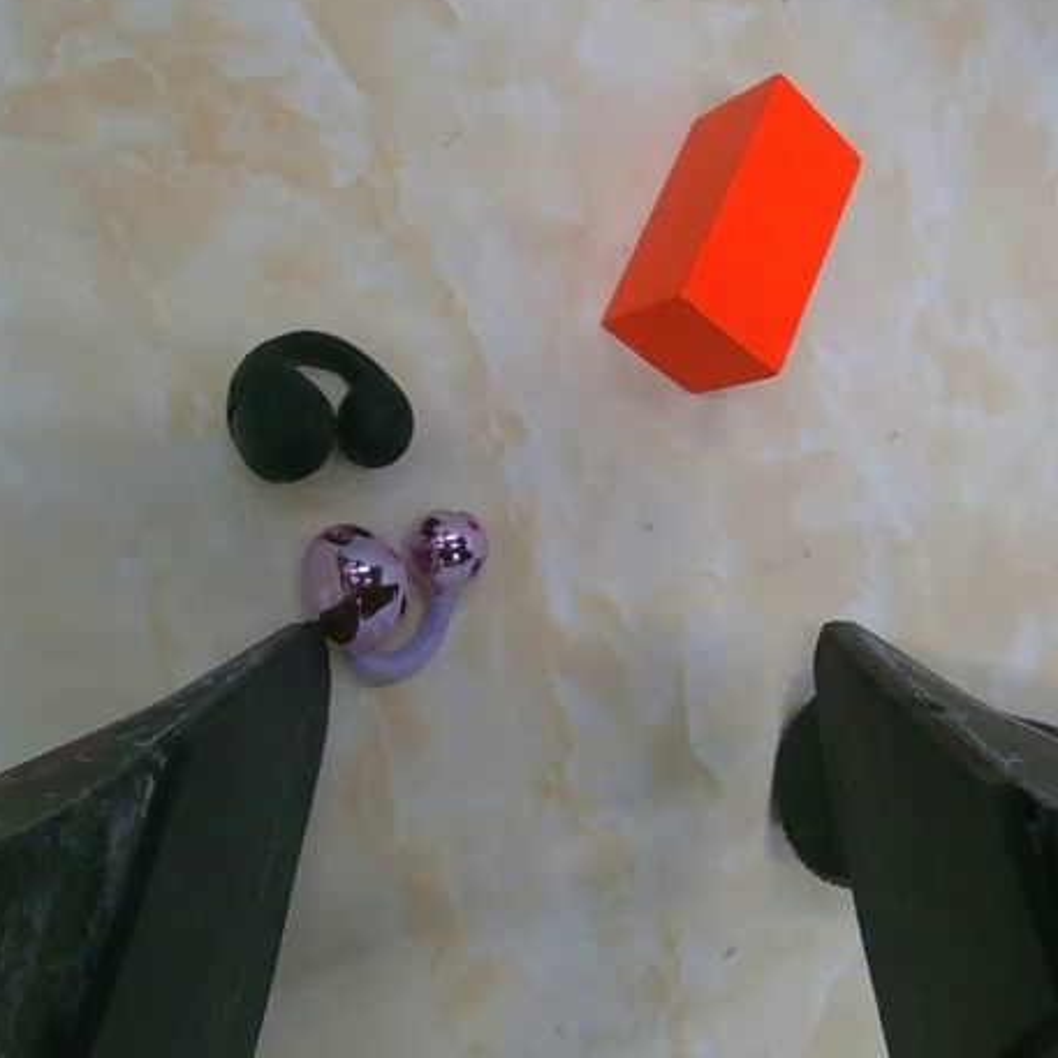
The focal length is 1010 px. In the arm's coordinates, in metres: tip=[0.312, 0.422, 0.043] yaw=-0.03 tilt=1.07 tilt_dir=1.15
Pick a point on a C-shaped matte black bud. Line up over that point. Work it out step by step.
C-shaped matte black bud: pixel (288, 431)
Spot straight below the gripper: (486, 639)
Offset right in the picture ≈ -0.038 m
Offset up in the picture ≈ 0.031 m
Picture right, in the arm's axes = (cos(yaw), sin(yaw)) = (cos(-0.03), sin(-0.03)) = (1.000, -0.030)
Picture up, in the arm's axes = (-sin(yaw), cos(yaw)) = (0.030, 1.000)
Move = offset right × picture right + offset up × picture up = -0.038 × (1.000, -0.030) + 0.031 × (0.030, 1.000) = (-0.037, 0.032) m
New position = tip + move = (0.312, 0.422) + (-0.037, 0.032) = (0.275, 0.454) m
Length of the move = √((-0.037)² + 0.032²) = 0.049 m
Lined up already (within 0.02 m)? 0.049 ≥ 0.02, so no
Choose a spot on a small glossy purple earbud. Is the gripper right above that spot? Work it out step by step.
Small glossy purple earbud: pixel (355, 572)
Spot straight below the gripper: (486, 639)
Offset right in the picture ≈ -0.027 m
Offset up in the picture ≈ 0.010 m
Picture right, in the arm's axes = (cos(yaw), sin(yaw)) = (cos(-0.03), sin(-0.03)) = (1.000, -0.030)
Picture up, in the arm's axes = (-sin(yaw), cos(yaw)) = (0.030, 1.000)
Move = offset right × picture right + offset up × picture up = -0.027 × (1.000, -0.030) + 0.010 × (0.030, 1.000) = (-0.027, 0.011) m
New position = tip + move = (0.312, 0.422) + (-0.027, 0.011) = (0.285, 0.433) m
Length of the move = √((-0.027)² + 0.011²) = 0.029 m
Lined up (within 0.02 m)? 0.029 ≥ 0.02, so no
